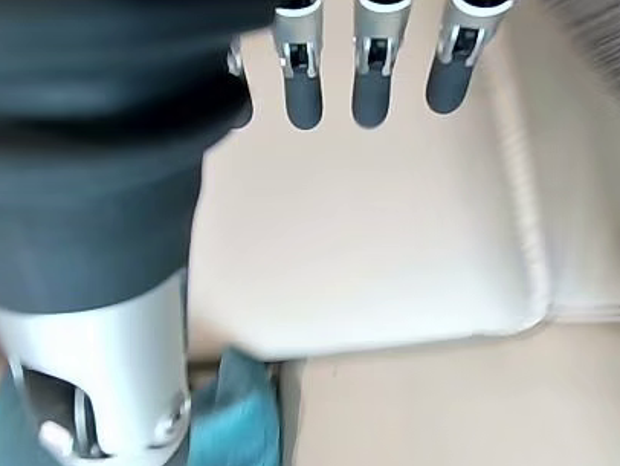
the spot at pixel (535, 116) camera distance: 314 mm.
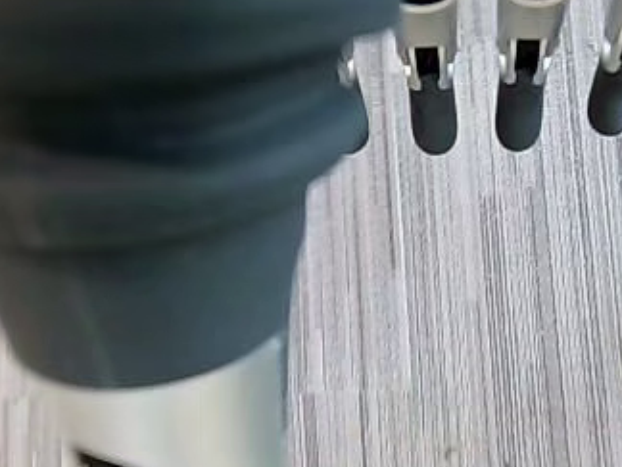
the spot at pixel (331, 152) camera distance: 68 mm.
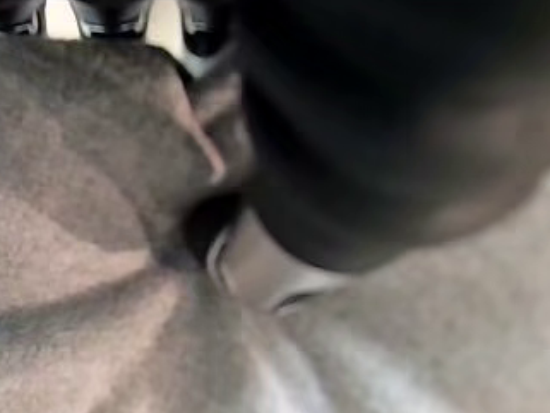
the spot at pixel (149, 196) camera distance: 98 mm.
